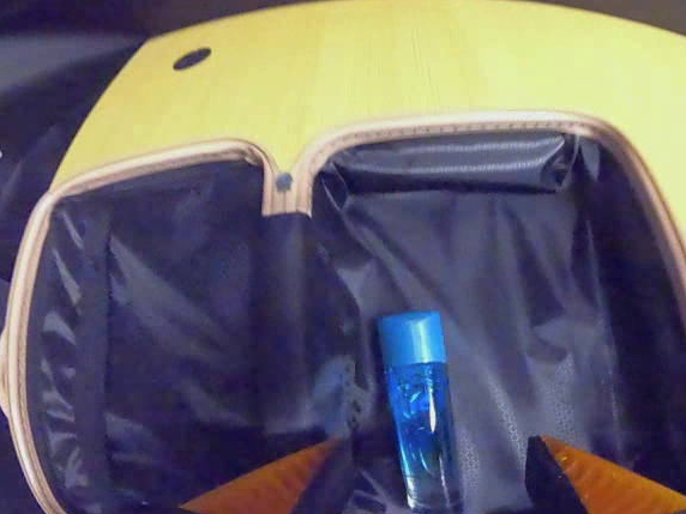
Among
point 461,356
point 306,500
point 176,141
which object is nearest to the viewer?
point 306,500

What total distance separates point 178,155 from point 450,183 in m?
0.19

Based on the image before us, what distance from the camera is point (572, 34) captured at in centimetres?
37.0

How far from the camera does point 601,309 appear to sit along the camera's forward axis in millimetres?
210

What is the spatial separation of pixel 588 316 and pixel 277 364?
0.20 metres

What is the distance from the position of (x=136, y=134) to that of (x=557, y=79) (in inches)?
18.63

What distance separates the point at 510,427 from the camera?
0.20 meters

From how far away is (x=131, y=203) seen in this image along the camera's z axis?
26.2 cm

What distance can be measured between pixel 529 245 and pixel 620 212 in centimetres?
6.9

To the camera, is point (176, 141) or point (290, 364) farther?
point (176, 141)

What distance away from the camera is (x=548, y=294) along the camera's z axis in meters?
0.22

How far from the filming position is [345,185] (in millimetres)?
257

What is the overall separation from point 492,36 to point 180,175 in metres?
0.39

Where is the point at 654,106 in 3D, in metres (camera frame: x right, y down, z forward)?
(0.356, -0.222, 0.315)

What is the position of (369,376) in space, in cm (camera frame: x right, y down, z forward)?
(1.4, 8.3, 22.5)

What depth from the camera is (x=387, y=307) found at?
0.24m

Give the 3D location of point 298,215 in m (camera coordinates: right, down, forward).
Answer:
(-0.026, -0.026, 0.213)

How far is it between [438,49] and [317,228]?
30.4cm

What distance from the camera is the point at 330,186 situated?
251 millimetres

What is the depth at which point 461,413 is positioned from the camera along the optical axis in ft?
0.68

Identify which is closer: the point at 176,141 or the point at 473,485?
the point at 473,485

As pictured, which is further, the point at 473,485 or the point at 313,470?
the point at 473,485

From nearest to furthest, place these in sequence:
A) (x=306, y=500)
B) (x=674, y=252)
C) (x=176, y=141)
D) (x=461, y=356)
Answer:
(x=306, y=500) < (x=674, y=252) < (x=461, y=356) < (x=176, y=141)
